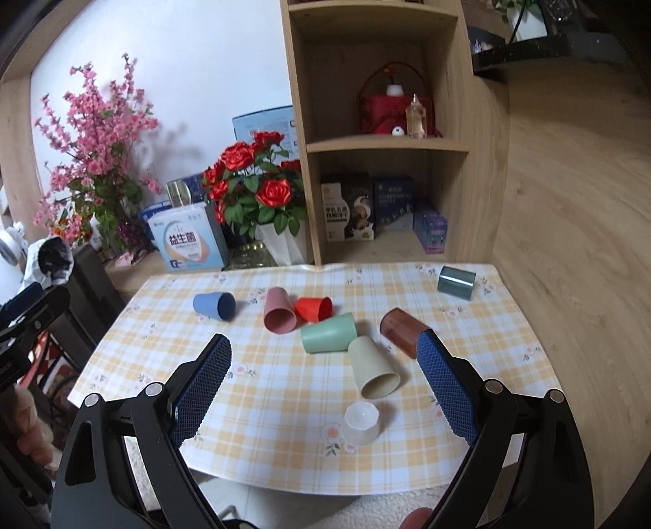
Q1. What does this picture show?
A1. A two-armed gripper setup faces a cloth-covered table scattered with colorful cups, with flowers, boxes and a wooden shelf behind it.

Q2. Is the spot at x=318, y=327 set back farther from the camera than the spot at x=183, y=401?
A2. yes

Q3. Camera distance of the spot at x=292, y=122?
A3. 30.0 inches

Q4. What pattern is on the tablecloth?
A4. Yellow and white checks with small flowers

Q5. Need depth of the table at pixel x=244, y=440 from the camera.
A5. 13.6 inches

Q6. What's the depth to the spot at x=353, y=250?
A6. 34.2 inches

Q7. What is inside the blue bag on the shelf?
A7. The bag on the shelf is red, not blue, and a white item is sticking out of its top.

